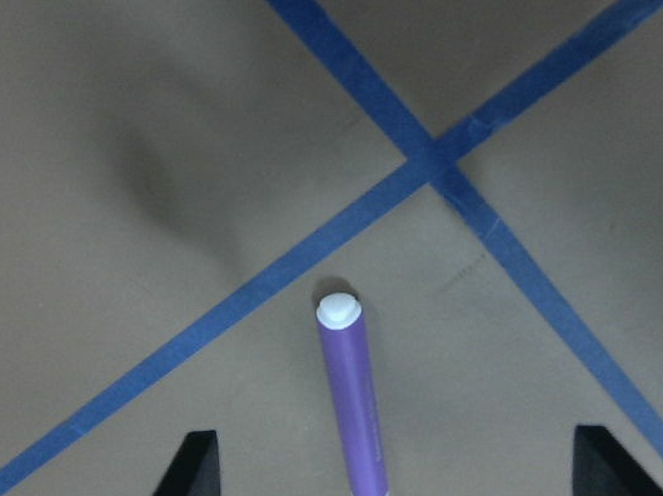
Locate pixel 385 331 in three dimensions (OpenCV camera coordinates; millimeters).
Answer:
(20, 30, 209)

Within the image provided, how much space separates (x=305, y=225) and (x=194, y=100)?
5.1cm

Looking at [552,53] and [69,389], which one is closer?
[552,53]

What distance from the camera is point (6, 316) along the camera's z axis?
0.203m

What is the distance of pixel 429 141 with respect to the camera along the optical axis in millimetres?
173

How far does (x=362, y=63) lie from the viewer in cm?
16.2

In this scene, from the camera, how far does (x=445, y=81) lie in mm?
164

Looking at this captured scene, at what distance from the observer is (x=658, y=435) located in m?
0.237

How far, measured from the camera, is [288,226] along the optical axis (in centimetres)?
18.7

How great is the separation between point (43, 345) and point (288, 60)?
134 mm

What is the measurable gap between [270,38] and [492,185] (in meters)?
0.080

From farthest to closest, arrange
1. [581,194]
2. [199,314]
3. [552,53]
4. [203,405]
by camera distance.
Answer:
[203,405] → [199,314] → [581,194] → [552,53]

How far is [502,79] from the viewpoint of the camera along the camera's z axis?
0.538 ft

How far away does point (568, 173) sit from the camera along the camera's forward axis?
178mm

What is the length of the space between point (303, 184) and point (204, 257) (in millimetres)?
42

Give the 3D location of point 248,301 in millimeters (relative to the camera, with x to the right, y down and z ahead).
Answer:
(-29, 18, 201)

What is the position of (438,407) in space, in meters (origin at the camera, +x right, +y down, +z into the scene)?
(0.042, 0.063, 0.227)

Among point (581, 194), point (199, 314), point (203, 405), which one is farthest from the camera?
point (203, 405)

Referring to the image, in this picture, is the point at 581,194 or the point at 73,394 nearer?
the point at 581,194

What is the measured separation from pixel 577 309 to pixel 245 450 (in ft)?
0.458

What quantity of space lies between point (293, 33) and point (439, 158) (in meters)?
0.057

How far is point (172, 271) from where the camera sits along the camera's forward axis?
0.639 ft

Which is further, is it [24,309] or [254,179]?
[24,309]
